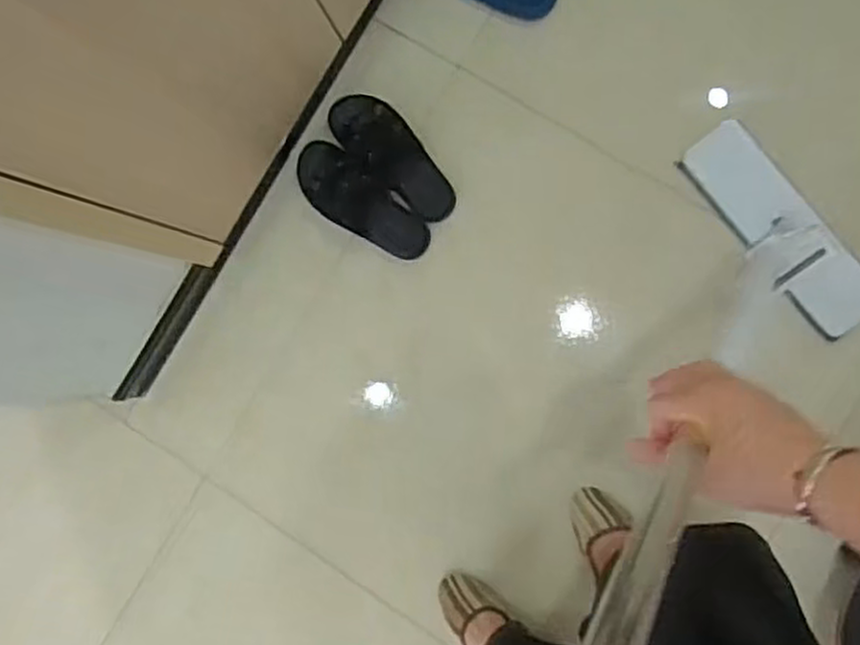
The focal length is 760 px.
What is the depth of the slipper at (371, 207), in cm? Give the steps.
Edge pixels: (297, 159), (428, 246)
True size across the line of sight ~ 24.4 cm
Apparent size = sqrt((428 - 297)**2 + (246 - 159)**2) = 157 px
Depth = focal length * true size / apparent size = 760 * 24.4 / 157 = 118.1 cm
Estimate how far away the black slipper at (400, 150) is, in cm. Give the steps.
Edge pixels: (337, 100), (455, 206)
True size across the line of sight ~ 24.6 cm
Apparent size = sqrt((455 - 337)**2 + (206 - 100)**2) = 159 px
Depth = focal length * true size / apparent size = 760 * 24.6 / 159 = 117.6 cm
